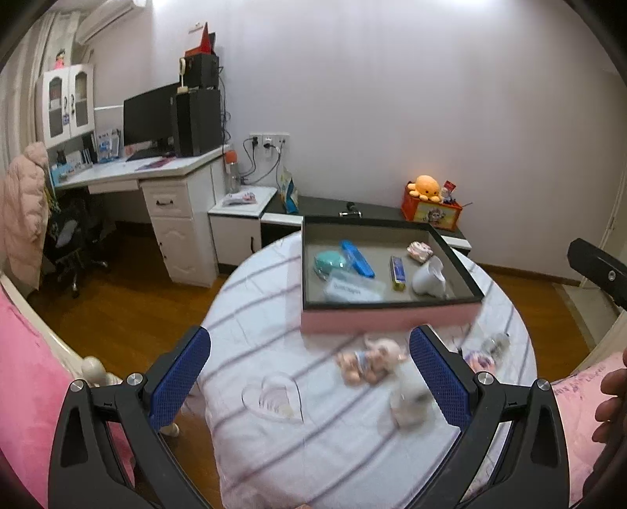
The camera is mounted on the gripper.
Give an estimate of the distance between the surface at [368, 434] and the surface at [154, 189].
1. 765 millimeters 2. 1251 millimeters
2. 1251 millimeters
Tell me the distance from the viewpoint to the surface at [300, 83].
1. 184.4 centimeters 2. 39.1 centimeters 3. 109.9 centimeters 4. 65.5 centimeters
3. 109.9 centimeters
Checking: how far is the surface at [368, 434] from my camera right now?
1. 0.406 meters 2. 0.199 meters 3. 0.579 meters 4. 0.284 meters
2. 0.199 meters
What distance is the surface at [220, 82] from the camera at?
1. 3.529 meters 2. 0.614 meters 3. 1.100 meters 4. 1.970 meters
3. 1.100 meters
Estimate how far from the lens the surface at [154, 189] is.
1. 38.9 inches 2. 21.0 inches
1. 38.9 inches
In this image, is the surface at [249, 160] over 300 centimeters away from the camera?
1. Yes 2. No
2. No
